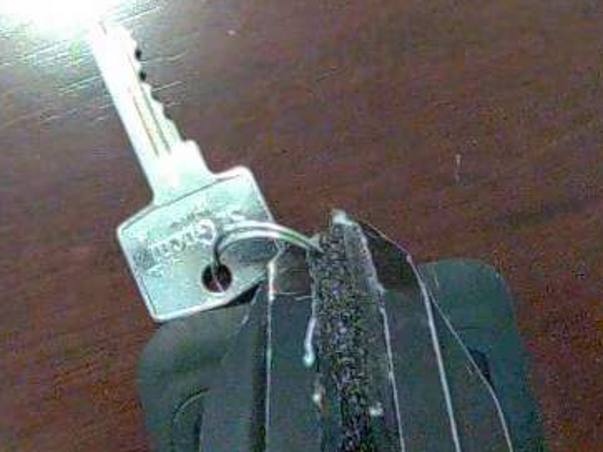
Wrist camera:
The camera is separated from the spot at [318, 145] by 14.0 cm.
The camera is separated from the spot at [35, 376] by 12.5 cm.
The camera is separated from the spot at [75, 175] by 12.9 cm.
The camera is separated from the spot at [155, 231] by 12.2 cm.
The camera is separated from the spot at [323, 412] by 7.1 cm.
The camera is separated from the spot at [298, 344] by 8.0 cm.
